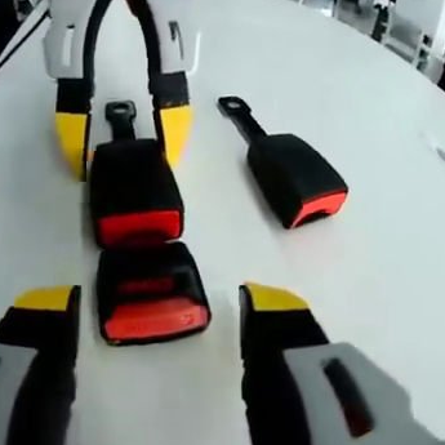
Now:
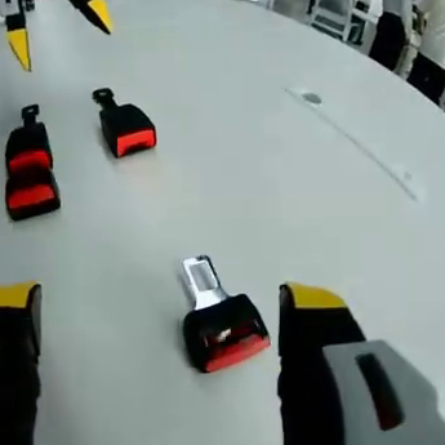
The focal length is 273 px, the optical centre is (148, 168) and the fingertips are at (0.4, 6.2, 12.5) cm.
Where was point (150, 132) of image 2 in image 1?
[339, 192]
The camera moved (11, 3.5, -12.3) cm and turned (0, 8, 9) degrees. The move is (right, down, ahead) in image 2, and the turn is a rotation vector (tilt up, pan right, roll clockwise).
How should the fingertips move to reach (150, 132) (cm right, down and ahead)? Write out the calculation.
Match in image 1: (339, 192)
Lens distortion: too large to triangulate
Depth by eye ≈ 29.1 cm
Right of the camera = (x − centre x) × depth / focal length = (150 − 148) × 29.1 / 273 = 0.2 cm
Down from the camera = (y − centre y) × depth / focal length = (132 − 168) × 29.1 / 273 = -3.8 cm
Offset = (right, down, depth) − fingertips = (0.2, -3.8, 29.1) − (0.4, 6.2, 12.5) = (-0.2, -10.0, 16.6) cm
Between the fingers? no
